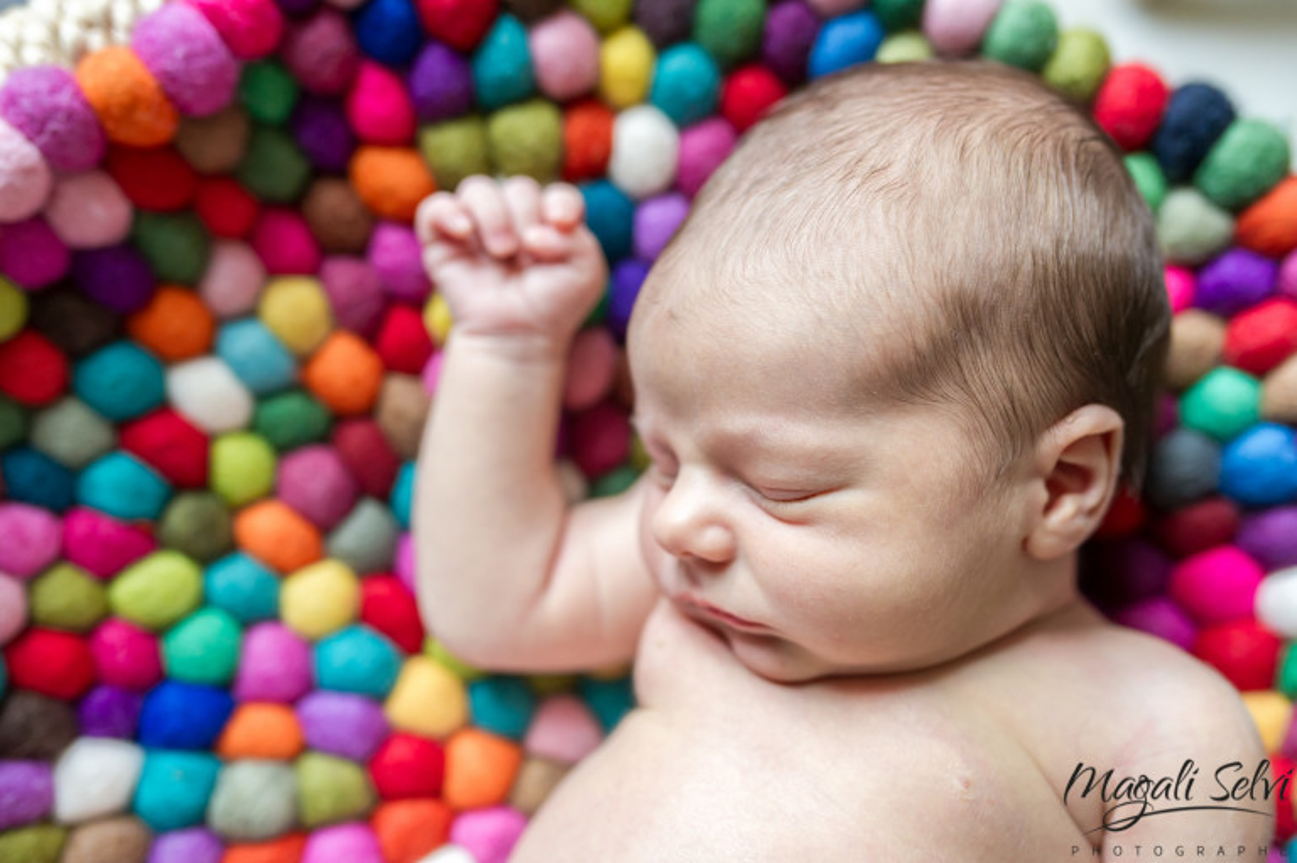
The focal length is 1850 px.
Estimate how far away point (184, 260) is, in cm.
39.0
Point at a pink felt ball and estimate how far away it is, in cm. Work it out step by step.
Location: (1216, 585)
Opposite edges: (1171, 591), (1264, 575)
Size in the image = √((1264 − 1171)² + (591 − 575)²) = 94 px
True size ≈ 2.0 cm
Distance = focal length × true size / size in the image = 1850 × 2.0 / 94 = 39.4 cm
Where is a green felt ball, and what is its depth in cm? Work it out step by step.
Location: (1243, 164)
Opposite edges: (1206, 195), (1280, 132)
Size in the image = √((1280 − 1206)² + (195 − 132)²) = 97 px
True size ≈ 2.0 cm
Distance = focal length × true size / size in the image = 1850 × 2.0 / 97 = 38.1 cm
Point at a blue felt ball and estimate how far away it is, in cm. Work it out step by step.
Location: (1191, 129)
Opposite edges: (1166, 174), (1213, 86)
Size in the image = √((1213 − 1166)² + (174 − 86)²) = 100 px
True size ≈ 2.1 cm
Distance = focal length × true size / size in the image = 1850 × 2.1 / 100 = 38.9 cm
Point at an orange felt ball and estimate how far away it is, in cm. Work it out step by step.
Location: (127, 97)
Opposite edges: (88, 54), (166, 142)
Size in the image = √((166 − 88)² + (142 − 54)²) = 118 px
True size ≈ 2.3 cm
Distance = focal length × true size / size in the image = 1850 × 2.3 / 118 = 36.1 cm
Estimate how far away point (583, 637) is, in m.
0.396
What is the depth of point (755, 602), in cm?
34.3
